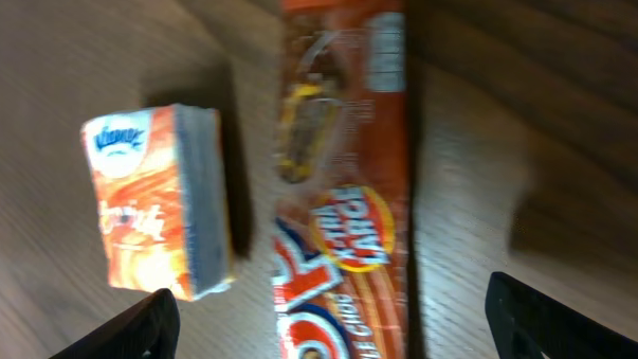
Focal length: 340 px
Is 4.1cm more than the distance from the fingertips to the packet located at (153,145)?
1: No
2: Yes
1
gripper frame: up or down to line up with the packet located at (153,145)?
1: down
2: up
2
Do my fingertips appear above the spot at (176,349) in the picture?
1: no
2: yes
2
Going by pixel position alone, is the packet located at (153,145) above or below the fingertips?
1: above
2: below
1
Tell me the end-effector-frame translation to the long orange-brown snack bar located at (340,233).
0.6cm to the right; 1.3cm up; 2.0cm forward
